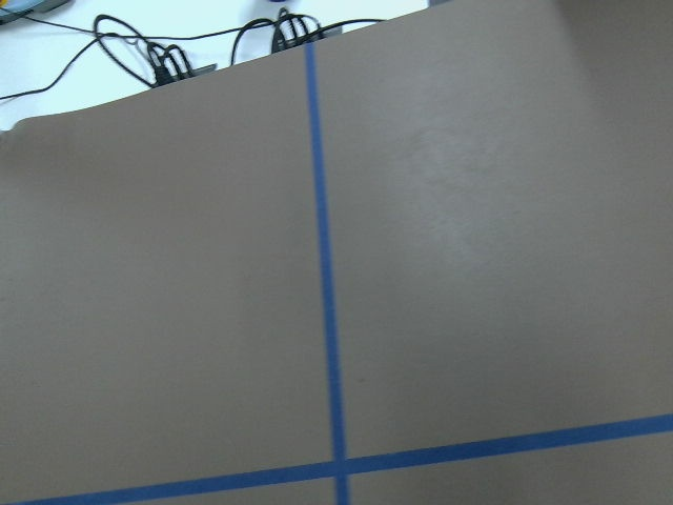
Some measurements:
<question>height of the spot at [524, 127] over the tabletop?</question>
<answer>It's 0.000 m up.</answer>
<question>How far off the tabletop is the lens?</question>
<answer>It's 0.363 m up.</answer>
